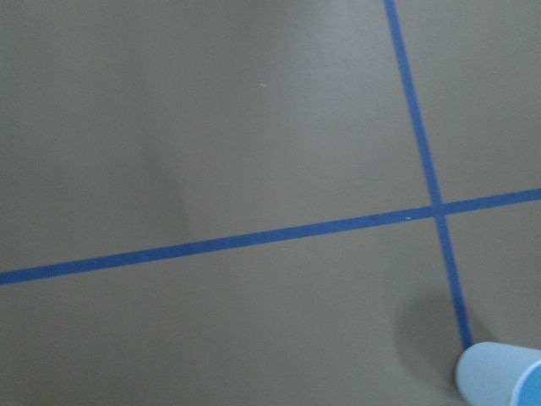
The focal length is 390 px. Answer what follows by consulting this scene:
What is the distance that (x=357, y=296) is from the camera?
1.090 feet

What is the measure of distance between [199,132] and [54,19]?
15.5cm

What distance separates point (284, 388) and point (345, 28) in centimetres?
31.4

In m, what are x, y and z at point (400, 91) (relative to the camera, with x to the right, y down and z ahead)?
(0.115, -0.100, 0.349)

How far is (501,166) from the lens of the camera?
352mm

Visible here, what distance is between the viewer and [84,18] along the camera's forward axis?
1.090 feet

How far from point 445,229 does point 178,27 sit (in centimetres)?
29.1

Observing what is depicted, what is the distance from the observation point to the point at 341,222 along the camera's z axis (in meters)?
0.336

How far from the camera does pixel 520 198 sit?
35.1 centimetres

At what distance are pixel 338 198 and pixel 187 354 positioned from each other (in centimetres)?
18.0

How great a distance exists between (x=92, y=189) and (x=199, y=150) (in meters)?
0.093

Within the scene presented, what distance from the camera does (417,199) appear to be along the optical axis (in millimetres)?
342

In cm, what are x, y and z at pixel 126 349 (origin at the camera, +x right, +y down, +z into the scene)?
(-11.5, 11.6, 31.4)

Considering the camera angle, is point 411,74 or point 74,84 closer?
point 74,84

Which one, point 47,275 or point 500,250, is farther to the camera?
point 500,250

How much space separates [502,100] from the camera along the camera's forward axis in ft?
1.171

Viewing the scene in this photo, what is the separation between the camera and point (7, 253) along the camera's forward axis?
0.313 m

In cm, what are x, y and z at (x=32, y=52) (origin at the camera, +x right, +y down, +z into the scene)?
(-19.9, -12.8, 32.6)

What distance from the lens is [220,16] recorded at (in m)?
0.342

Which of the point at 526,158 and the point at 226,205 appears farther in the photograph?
the point at 526,158

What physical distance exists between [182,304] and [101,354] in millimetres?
73
